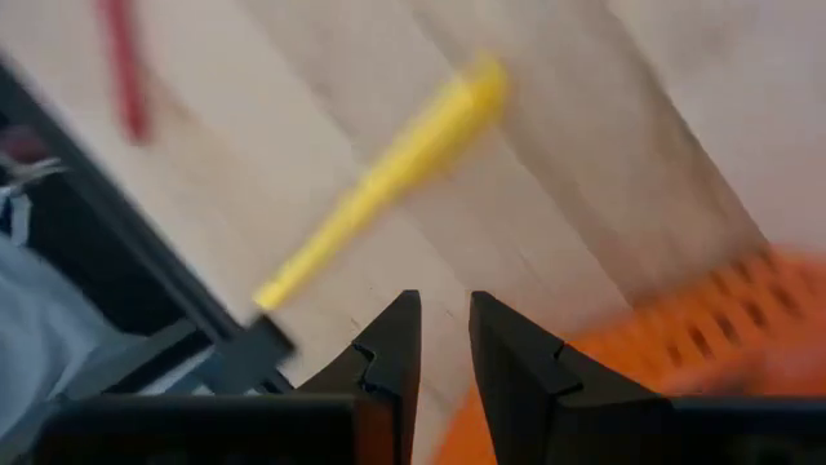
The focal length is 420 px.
hand-cam up/down offset from the gripper axis to the red stick near (116,34)	up by 7.3 cm
alignment offset from the tool axis to the yellow stick near (429,146)	left by 0.5 cm, up by 3.4 cm
remaining end effector advance to the red stick near (116,34)	8.7 cm
range to the yellow stick near (429,146)	14.3 cm
left or right from the gripper to the red stick near (116,34)	left
